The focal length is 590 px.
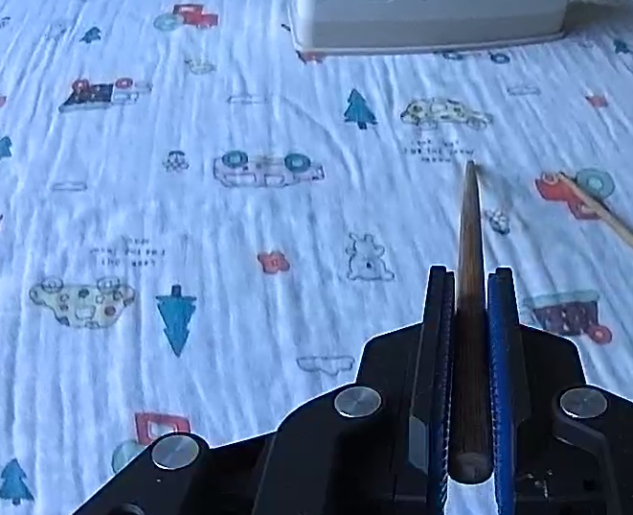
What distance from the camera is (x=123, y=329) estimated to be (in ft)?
0.805

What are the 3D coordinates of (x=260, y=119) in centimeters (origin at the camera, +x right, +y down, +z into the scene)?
(-3.2, -7.4, 31.9)

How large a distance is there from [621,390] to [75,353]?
0.229 meters

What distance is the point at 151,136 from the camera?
0.311m

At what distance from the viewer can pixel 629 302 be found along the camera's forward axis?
24.6 cm

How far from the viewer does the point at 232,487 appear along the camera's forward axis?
8.4cm

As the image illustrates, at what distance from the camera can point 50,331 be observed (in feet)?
0.797

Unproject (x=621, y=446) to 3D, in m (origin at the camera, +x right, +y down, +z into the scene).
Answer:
(0.040, 0.028, 0.072)

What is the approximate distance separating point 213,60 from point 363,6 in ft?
0.325

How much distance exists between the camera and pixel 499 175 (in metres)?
0.293

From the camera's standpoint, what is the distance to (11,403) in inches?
8.76

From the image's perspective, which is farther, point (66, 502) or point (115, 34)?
point (115, 34)

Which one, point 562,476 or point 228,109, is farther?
point 228,109

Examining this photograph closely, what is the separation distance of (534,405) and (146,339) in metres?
0.190

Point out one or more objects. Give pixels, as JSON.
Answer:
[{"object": "dark chopstick", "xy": [466, 247]}]

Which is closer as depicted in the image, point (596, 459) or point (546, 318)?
point (596, 459)

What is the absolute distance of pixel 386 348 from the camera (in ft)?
0.354

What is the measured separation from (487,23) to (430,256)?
0.179m
